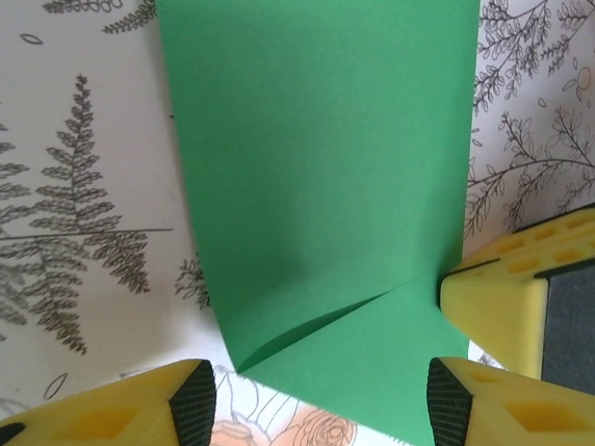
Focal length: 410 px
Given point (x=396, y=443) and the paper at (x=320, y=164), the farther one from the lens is point (x=396, y=443).
